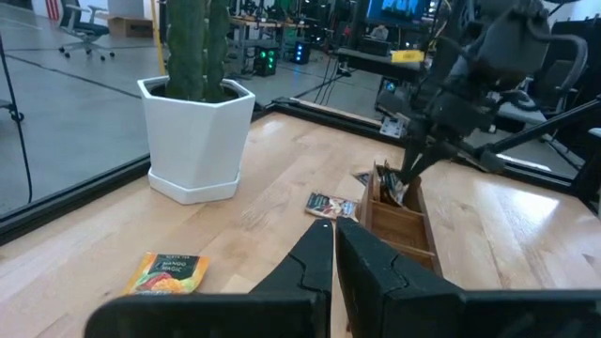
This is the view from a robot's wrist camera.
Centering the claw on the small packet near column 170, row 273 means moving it 5.3 inches to the left and 5.2 inches down.
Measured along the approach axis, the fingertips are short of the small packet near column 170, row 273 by 5.4 inches.
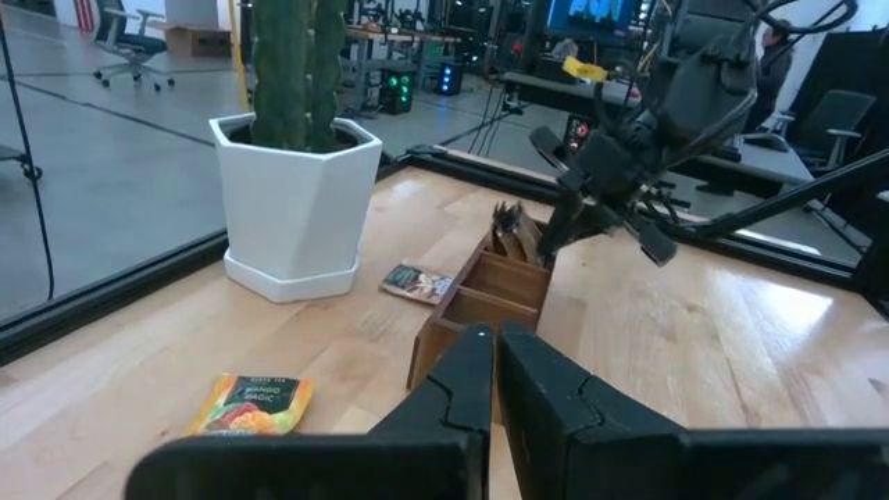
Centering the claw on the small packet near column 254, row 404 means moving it 5.3 inches to the left and 5.3 inches down.
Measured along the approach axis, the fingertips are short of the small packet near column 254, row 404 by 5.6 inches.
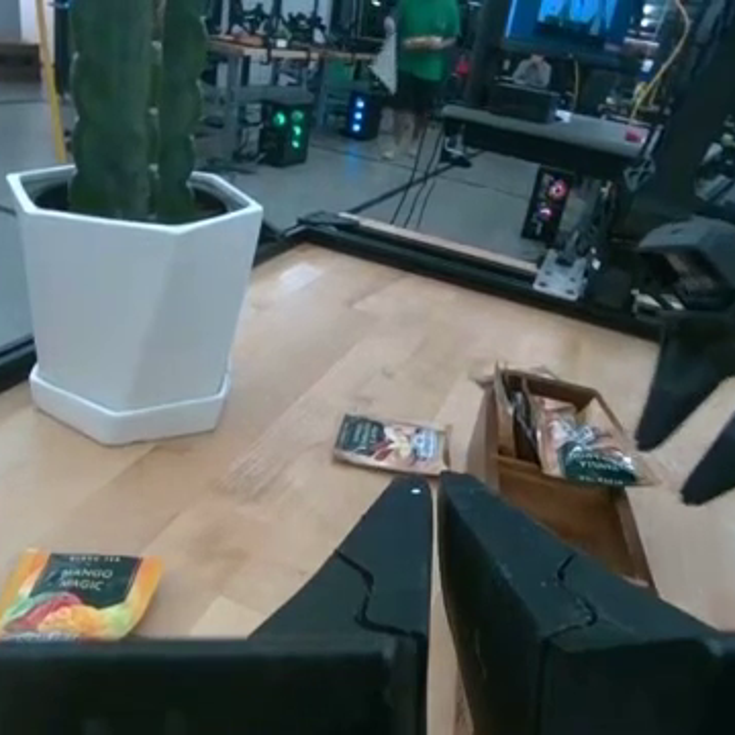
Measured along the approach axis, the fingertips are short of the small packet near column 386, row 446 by 12.0 inches.
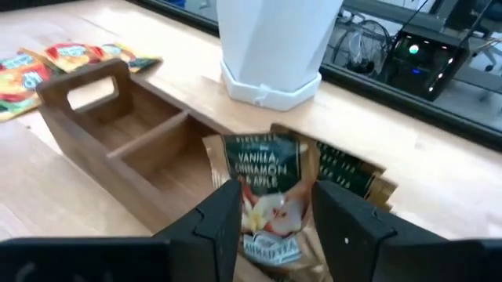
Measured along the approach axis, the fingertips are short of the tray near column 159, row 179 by 3.4 inches.
